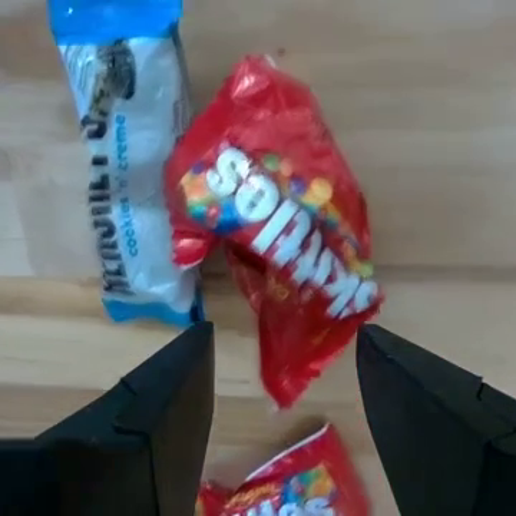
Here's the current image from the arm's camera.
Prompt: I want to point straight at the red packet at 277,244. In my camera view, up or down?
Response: up

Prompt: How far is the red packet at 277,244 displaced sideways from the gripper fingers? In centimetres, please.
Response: 0.3 cm left

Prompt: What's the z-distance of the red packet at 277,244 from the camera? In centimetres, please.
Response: 10.5 cm

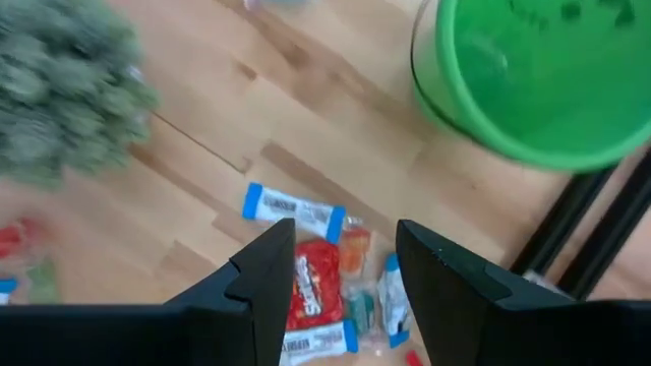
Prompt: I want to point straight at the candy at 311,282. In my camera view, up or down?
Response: down

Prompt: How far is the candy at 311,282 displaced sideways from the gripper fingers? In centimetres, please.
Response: 2.3 cm left

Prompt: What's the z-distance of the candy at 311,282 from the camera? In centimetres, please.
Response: 32.3 cm

